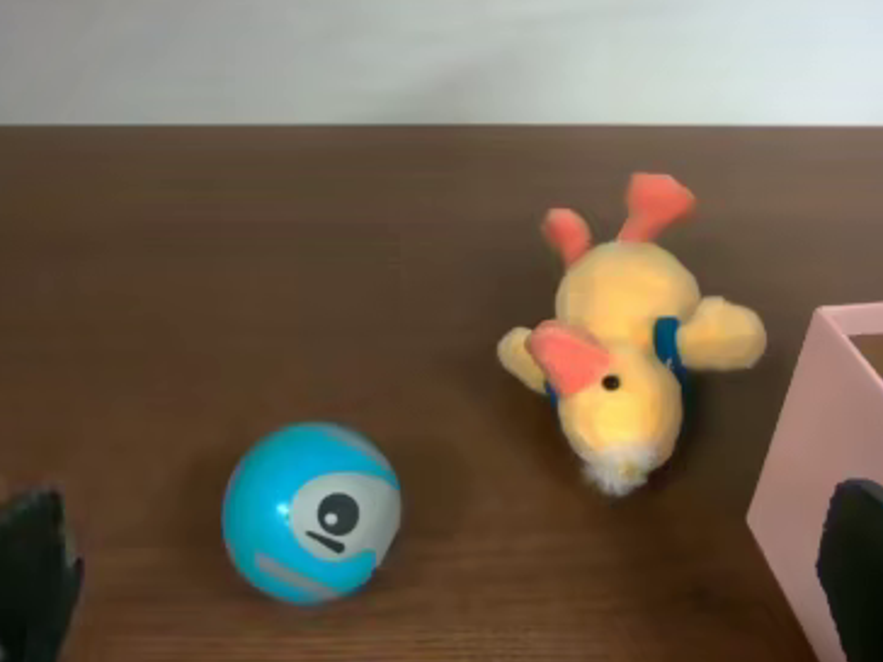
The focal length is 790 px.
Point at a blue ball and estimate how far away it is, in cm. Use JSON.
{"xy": [311, 505], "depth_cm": 24.0}
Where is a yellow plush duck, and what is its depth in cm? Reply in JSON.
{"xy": [639, 331], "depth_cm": 32.8}
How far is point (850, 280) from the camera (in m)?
0.450
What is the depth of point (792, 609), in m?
0.271
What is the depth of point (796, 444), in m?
0.259
